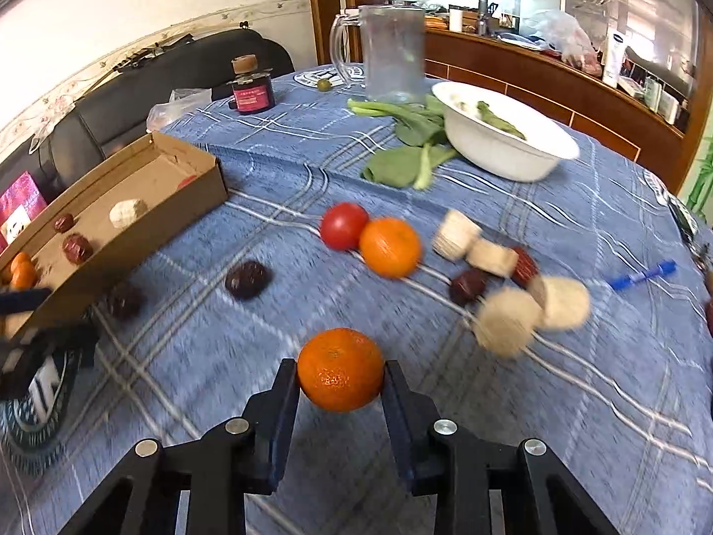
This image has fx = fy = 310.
Check which of the tomato and the white bowl is farther from the camera.
the white bowl
how wide would u say the tomato is
2.6 cm
How far away does the black sofa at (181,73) sit from the point where this was shot?
85.9 cm
So how far away from us is the tangerine in this picture?
10.3 cm
Tell me how far into the scene the dark jar sits, measured from the camera.
35.7 cm
Before I do anything, I need to know how wide the tangerine is.
3.1 cm
